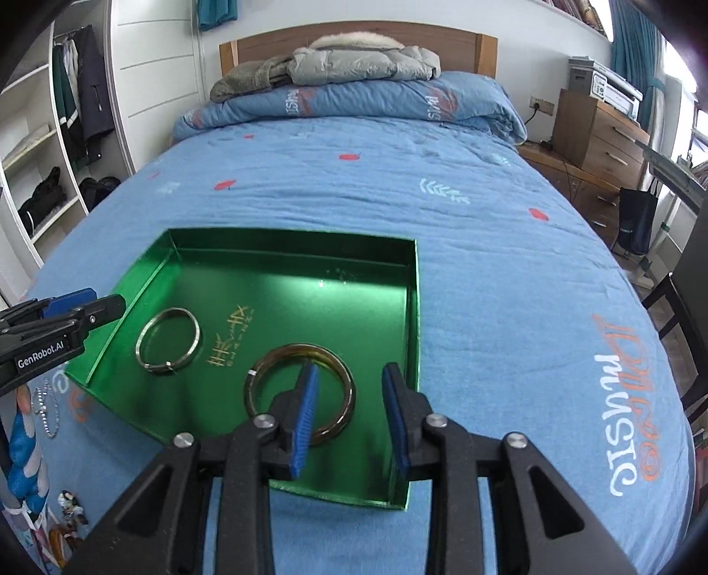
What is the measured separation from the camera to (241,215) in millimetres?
350

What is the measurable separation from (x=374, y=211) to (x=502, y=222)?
0.191m

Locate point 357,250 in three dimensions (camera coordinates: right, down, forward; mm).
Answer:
(7, -46, 261)

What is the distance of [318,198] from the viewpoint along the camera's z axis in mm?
376

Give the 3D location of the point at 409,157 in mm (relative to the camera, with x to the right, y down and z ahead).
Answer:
(127, -303, 521)

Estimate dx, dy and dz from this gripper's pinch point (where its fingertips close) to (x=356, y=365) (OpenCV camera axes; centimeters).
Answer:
(0.3, 1.2, 6.5)

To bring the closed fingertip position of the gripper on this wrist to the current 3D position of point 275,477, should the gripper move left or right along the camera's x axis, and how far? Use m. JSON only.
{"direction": "left", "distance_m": 0.023}

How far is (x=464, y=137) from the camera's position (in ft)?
2.371

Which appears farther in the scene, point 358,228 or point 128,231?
point 128,231

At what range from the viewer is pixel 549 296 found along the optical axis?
240 millimetres

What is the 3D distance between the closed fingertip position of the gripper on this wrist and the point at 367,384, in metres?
0.060

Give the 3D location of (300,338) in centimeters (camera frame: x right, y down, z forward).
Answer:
(-4.0, 3.2, 21.0)

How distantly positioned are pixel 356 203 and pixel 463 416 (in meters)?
0.303

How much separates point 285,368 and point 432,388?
0.348 feet

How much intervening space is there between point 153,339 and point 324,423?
17.8 cm

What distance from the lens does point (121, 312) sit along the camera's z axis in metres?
0.147

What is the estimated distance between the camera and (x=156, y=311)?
22.8 centimetres

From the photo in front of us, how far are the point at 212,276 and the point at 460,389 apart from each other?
257mm

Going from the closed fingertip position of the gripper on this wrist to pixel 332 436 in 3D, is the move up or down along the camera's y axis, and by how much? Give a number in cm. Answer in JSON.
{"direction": "down", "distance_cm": 4.9}

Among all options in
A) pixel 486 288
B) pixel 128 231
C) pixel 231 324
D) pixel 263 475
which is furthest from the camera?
pixel 128 231

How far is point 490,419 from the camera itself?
0.525 feet

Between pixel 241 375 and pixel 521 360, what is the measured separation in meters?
0.225

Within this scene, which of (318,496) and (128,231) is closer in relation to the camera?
(318,496)

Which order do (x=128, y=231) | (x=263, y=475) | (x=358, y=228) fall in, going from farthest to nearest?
(x=128, y=231) > (x=358, y=228) > (x=263, y=475)

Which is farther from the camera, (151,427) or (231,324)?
(231,324)

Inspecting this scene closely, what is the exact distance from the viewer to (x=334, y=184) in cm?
40.9

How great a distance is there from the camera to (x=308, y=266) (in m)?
0.266
